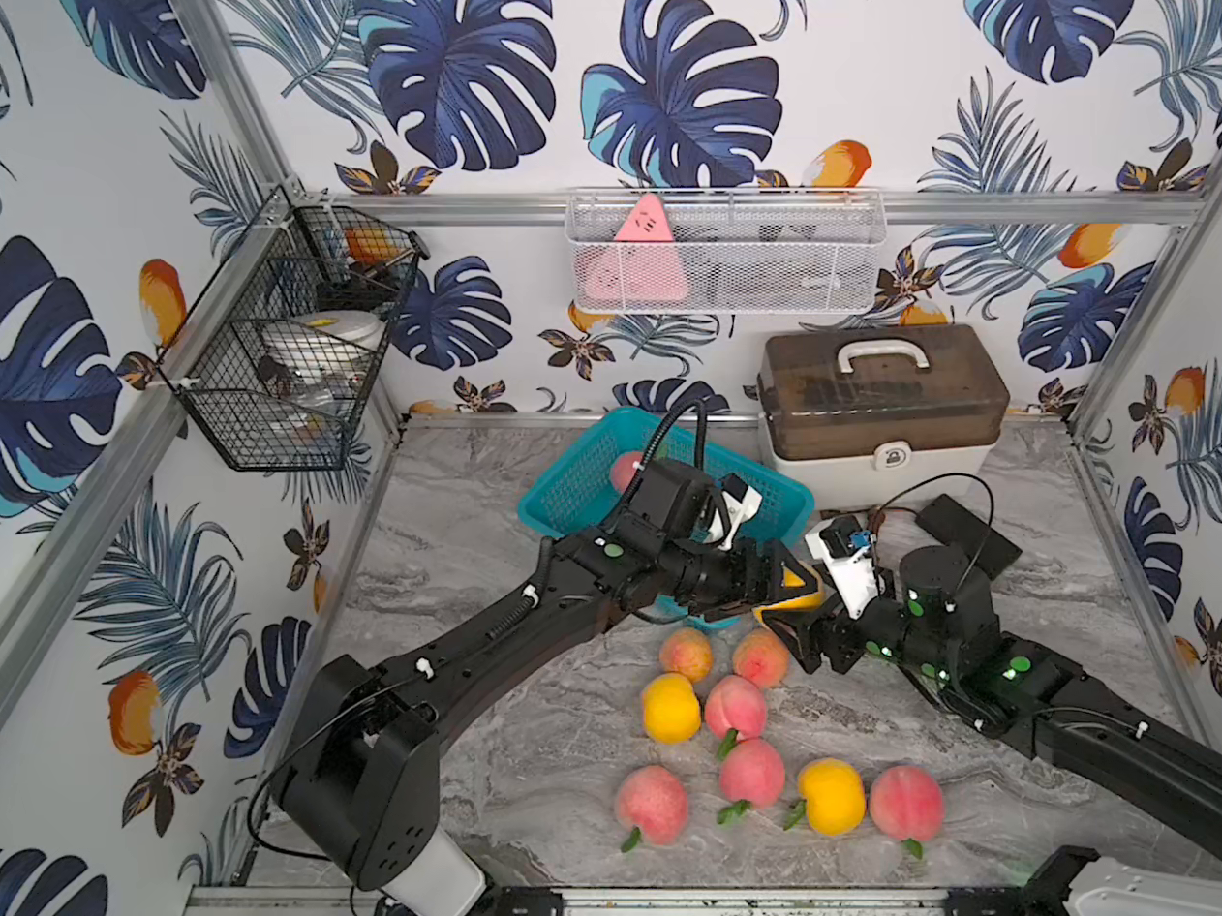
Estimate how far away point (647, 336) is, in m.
1.16
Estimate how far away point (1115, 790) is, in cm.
52.3
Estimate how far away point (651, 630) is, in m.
0.99
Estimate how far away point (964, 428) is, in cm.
102.3
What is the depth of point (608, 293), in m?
0.92
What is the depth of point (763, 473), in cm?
103.5
